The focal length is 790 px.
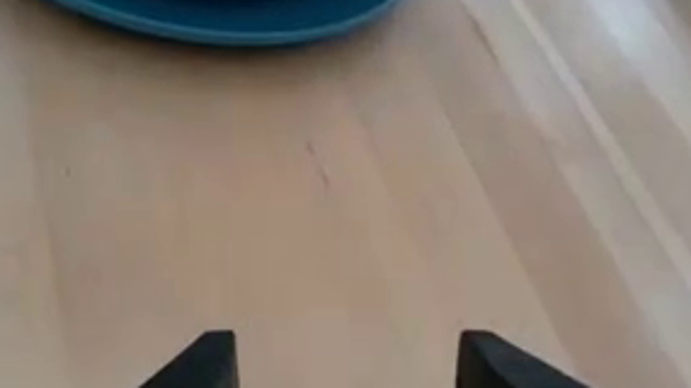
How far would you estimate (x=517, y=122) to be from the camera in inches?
15.26

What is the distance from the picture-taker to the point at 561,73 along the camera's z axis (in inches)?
16.85

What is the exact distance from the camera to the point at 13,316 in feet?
0.78

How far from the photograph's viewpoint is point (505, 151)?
0.37 meters

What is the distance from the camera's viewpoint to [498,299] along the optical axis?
12.24 inches

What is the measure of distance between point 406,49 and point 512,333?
15.8 centimetres

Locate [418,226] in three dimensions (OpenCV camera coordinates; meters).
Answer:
(0.029, 0.014, 0.322)

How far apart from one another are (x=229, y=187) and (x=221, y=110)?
0.136 feet

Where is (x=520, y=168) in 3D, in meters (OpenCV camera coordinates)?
(0.078, -0.011, 0.367)

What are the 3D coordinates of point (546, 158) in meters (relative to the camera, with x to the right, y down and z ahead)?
(0.092, -0.015, 0.377)

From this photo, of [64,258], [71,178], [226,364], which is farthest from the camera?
[71,178]

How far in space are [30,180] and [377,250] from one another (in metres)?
0.13

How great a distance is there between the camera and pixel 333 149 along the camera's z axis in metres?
0.34

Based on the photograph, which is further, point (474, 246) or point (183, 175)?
point (474, 246)

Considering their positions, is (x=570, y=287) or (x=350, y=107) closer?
(x=570, y=287)

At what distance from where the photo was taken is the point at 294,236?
298 millimetres

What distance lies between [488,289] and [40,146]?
0.588ft

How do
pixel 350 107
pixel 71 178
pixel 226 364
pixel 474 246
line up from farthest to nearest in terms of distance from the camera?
pixel 350 107 > pixel 474 246 > pixel 71 178 > pixel 226 364

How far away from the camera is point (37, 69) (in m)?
0.31

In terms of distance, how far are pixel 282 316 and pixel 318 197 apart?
59mm

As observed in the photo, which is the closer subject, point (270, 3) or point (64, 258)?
point (64, 258)

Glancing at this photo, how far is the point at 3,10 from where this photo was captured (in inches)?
12.70

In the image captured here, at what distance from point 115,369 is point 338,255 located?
0.317ft
